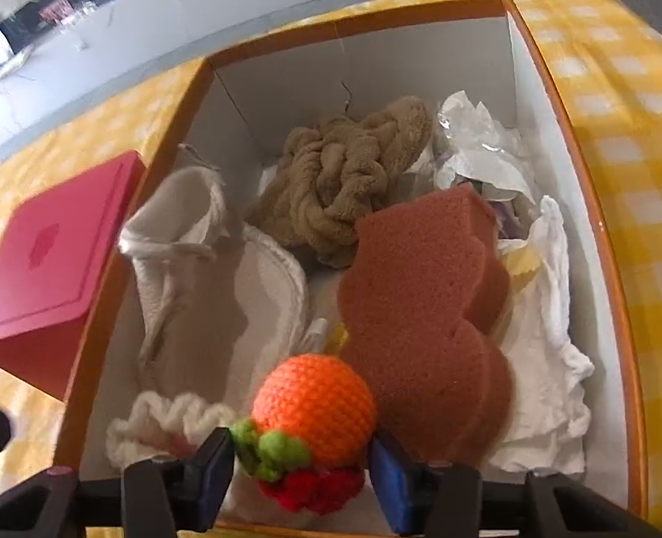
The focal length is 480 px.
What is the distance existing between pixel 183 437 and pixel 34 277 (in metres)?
0.123

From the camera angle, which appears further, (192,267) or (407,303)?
(192,267)

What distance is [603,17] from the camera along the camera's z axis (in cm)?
38.4

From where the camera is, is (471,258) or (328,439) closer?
(328,439)

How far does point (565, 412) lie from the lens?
0.490 ft

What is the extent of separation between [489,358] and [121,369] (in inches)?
5.94

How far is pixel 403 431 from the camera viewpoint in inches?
6.32

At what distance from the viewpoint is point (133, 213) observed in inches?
8.54

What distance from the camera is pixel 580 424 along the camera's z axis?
146mm

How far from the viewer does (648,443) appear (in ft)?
0.616

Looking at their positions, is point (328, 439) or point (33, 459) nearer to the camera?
point (328, 439)

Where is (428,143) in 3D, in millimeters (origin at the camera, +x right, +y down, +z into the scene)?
(53, -69, 252)

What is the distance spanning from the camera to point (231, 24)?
5.146ft

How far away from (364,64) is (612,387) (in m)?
0.246

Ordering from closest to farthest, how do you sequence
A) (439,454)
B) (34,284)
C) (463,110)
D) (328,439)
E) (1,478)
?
(328,439) < (439,454) < (34,284) < (463,110) < (1,478)

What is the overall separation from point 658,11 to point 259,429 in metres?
1.604

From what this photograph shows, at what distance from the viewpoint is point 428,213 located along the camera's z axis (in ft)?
0.645

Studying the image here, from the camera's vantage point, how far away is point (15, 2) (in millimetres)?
1564

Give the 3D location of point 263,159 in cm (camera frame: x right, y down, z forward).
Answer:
(-5.1, -8.6, 36.6)

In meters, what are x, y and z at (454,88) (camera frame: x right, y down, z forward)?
(0.085, -0.125, 0.308)

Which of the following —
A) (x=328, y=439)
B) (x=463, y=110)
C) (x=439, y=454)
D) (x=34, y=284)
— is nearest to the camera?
(x=328, y=439)

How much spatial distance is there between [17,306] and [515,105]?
33.6 cm

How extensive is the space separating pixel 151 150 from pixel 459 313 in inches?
15.42
